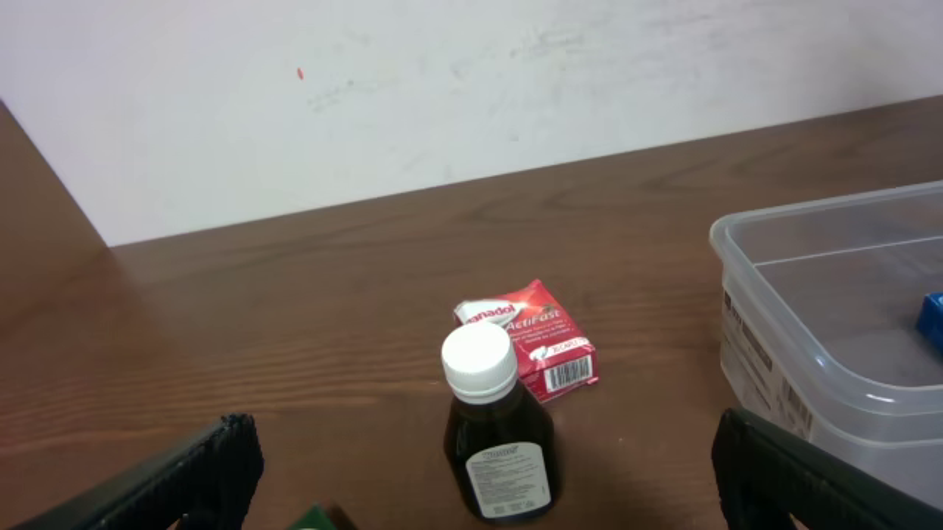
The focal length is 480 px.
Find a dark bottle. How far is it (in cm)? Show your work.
Location: (498, 433)
Edge pixels: (447, 429), (549, 415)
Size in pixels = sqrt((549 - 447)**2 + (429 - 415)**2) = 103 px
Physical size ~ 4.8 cm
Depth = focal length * physical size / size in pixels = 480 * 4.8 / 103 = 22.4 cm
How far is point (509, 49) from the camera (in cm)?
52.7
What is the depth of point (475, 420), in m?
0.204
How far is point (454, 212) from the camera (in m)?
0.553
